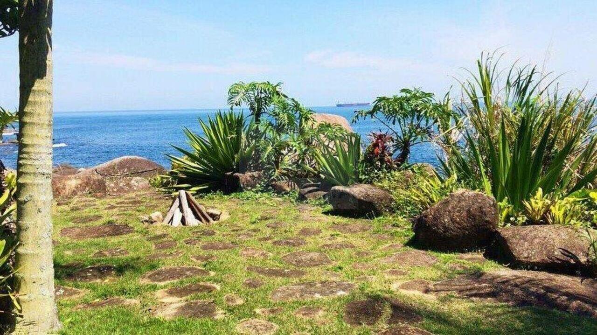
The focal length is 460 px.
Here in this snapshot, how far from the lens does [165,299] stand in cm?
418

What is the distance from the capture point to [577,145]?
657 cm

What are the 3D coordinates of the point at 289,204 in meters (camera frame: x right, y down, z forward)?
(-0.18, 0.75, 9.38)

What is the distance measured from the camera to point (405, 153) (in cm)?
949

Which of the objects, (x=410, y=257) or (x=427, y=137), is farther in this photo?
(x=427, y=137)

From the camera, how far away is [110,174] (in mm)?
12977

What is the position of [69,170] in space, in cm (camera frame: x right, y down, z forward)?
(-838, 11, 1673)

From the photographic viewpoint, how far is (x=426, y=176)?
8.09 m

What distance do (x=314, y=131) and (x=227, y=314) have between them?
704 cm

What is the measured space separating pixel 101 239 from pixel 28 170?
12.3 feet

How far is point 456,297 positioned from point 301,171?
22.5 feet

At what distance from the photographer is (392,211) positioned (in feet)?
26.0

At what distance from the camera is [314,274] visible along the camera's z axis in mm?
4891

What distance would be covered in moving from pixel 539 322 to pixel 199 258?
365 centimetres

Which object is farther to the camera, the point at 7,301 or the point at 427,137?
the point at 427,137

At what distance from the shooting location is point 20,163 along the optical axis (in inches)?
122

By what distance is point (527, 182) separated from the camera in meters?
6.10

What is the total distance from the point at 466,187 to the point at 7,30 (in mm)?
6242

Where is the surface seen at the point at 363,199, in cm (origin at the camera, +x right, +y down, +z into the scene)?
(111, 56, 783)

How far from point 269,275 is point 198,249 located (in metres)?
1.46

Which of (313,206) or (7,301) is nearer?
(7,301)

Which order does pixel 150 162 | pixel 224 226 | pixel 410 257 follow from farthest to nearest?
pixel 150 162, pixel 224 226, pixel 410 257

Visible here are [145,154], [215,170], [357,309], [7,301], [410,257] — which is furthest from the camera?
[145,154]
